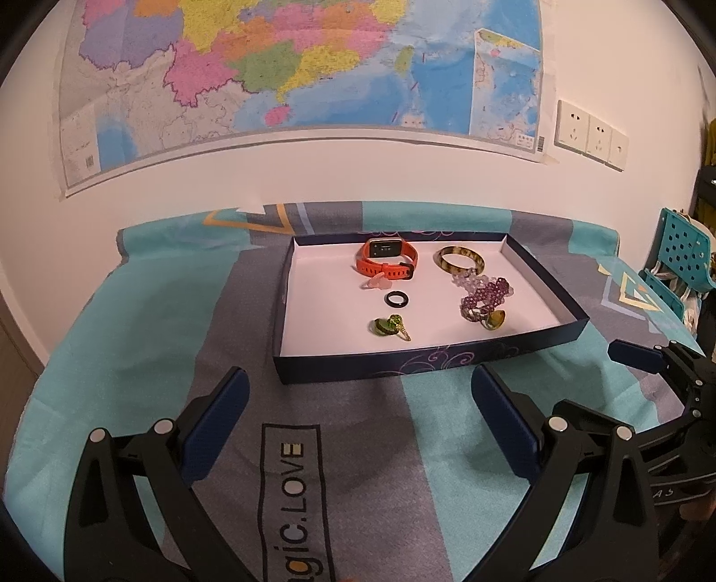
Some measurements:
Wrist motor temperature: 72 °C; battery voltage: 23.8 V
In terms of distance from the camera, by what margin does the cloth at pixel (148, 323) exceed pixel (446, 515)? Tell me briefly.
Something like 11.5 cm.
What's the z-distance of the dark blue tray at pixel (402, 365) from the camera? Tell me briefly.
About 19.3 cm from the camera.
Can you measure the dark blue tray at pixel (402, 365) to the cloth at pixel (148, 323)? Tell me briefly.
Looks like 26.1 cm.
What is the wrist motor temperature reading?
The wrist motor temperature is 72 °C.
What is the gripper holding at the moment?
Nothing
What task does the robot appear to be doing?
It seems to be getting ready to pick up or sort small accessories on a table.
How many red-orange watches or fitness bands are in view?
Just one
